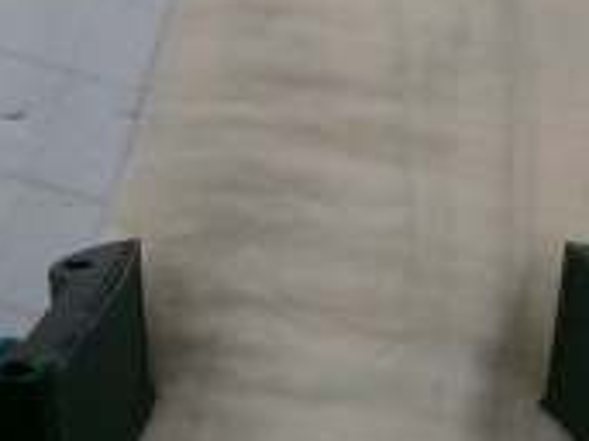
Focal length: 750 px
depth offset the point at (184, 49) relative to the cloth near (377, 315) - 3.1 cm
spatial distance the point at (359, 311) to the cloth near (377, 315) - 0.2 cm
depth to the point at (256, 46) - 11.6 cm
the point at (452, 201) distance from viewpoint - 10.2 cm
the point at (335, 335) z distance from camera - 9.2 cm
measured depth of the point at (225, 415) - 8.8 cm
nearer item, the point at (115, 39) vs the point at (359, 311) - the point at (359, 311)
